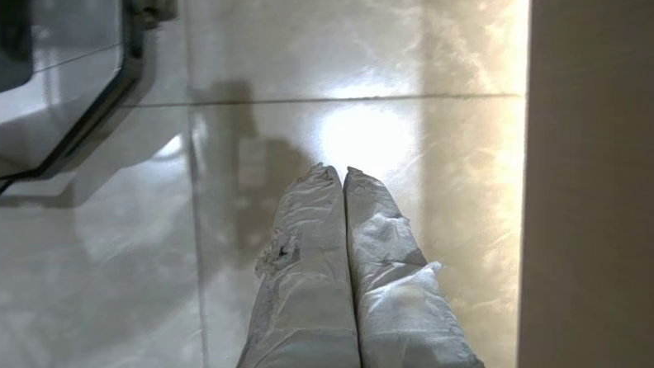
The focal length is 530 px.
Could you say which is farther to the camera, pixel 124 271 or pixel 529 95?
pixel 124 271

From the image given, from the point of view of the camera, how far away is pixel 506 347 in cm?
83.8

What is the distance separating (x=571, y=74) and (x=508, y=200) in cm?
35.9

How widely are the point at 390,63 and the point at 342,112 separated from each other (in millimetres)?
99

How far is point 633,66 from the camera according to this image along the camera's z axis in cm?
38.6

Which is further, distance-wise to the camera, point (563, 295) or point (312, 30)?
point (312, 30)

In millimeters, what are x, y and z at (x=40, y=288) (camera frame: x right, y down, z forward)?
(-454, 165, 808)

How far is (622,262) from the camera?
1.310 feet

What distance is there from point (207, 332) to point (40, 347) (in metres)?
0.276

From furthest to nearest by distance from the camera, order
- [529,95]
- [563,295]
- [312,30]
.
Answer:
1. [312,30]
2. [529,95]
3. [563,295]

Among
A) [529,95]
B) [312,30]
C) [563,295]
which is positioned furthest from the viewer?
[312,30]

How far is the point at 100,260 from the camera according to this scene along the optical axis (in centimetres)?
80.7

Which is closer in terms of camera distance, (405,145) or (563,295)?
(563,295)

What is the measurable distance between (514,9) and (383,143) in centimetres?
26.3

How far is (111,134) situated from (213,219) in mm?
199

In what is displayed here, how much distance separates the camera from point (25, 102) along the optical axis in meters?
0.533

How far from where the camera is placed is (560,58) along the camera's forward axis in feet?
1.652

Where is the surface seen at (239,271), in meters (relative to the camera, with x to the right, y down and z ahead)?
(-0.136, 0.136, 0.814)

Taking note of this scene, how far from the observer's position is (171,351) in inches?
32.46

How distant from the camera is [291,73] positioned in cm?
79.0

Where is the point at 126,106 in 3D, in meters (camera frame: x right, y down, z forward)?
(-0.300, -0.115, 0.788)

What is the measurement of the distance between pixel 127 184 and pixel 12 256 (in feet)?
0.724

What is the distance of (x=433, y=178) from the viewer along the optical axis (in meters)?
0.810
